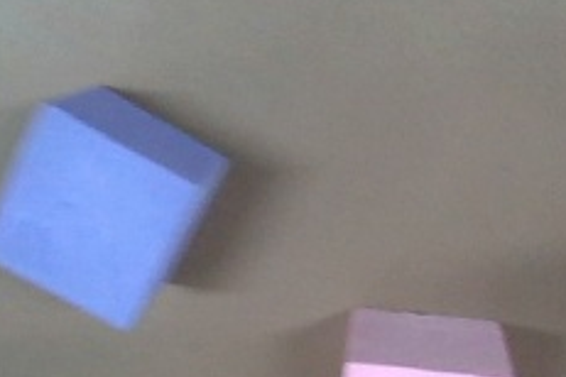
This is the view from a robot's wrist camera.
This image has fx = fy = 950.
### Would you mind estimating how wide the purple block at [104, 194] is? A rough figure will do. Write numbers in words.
six centimetres

